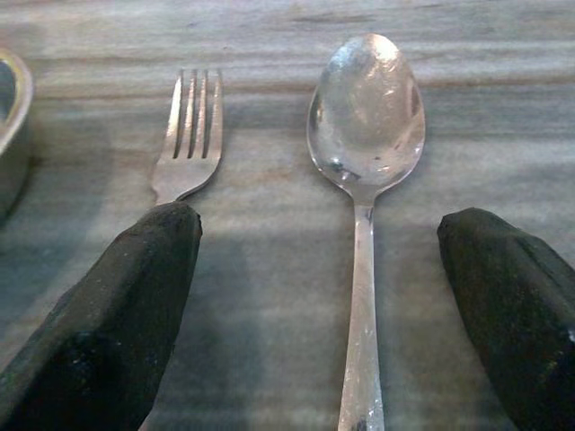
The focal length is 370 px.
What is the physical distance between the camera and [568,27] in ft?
0.582

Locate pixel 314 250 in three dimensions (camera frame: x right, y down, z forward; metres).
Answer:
(0.008, 0.012, 0.106)

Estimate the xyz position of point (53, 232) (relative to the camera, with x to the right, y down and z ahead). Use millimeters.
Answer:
(-77, 7, 118)

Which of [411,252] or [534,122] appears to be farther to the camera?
[534,122]

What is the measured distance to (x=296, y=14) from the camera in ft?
0.696

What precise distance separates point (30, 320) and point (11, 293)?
1.3cm

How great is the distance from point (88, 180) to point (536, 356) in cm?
14.0

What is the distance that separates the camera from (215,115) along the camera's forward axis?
5.91 inches

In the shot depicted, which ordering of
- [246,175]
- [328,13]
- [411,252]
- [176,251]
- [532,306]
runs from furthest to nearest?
[328,13] → [246,175] → [411,252] → [176,251] → [532,306]

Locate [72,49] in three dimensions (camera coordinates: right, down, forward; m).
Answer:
(-0.123, -0.092, 0.205)

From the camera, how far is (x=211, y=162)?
0.433ft

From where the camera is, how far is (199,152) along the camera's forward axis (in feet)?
0.448

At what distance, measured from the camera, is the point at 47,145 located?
14.7 cm

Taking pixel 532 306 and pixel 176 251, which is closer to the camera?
pixel 532 306

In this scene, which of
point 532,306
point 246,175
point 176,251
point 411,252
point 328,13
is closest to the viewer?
point 532,306

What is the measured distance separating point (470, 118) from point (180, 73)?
133 mm

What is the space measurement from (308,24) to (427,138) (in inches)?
4.39

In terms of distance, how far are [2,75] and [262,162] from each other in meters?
0.102

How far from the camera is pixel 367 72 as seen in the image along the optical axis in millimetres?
120

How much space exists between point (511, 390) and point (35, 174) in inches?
6.32

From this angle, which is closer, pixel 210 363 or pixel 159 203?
pixel 210 363

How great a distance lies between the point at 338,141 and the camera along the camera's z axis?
117 millimetres

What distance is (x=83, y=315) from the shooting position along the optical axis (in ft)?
0.189
